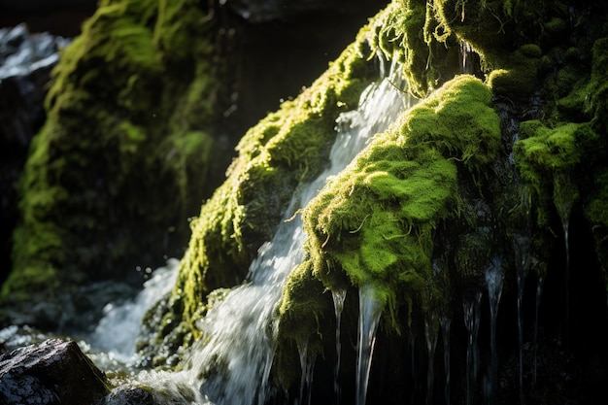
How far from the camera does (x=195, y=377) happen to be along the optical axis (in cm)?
495

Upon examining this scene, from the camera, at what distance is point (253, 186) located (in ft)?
19.1

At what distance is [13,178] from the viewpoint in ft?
36.8

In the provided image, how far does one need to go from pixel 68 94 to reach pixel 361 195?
8.67 metres

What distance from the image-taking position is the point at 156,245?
9.91 m

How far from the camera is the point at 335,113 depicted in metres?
6.02

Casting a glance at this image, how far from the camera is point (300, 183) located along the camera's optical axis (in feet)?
18.9

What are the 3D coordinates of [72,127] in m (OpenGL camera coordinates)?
(-4.34, 1.40, -10.49)

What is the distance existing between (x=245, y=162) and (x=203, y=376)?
2388 millimetres

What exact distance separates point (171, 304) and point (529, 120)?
15.8ft

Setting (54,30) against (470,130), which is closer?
(470,130)

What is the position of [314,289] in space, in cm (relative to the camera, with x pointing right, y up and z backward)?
(7, -63, -402)

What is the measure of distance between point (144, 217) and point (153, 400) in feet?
20.7

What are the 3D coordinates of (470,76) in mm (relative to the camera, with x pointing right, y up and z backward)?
(1336, 1013, -4496)

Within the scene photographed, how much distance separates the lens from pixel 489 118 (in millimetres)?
4172

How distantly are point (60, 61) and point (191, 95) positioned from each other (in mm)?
4038

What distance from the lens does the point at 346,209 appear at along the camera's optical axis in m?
3.86

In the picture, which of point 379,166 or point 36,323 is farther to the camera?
point 36,323

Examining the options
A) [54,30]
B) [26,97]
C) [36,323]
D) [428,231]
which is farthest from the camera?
[54,30]

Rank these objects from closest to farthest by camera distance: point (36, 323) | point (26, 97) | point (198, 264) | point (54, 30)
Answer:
point (198, 264)
point (36, 323)
point (26, 97)
point (54, 30)

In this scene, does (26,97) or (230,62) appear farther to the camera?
(26,97)

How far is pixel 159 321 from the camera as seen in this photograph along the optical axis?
7.07 meters

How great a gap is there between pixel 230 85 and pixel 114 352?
4.91 meters
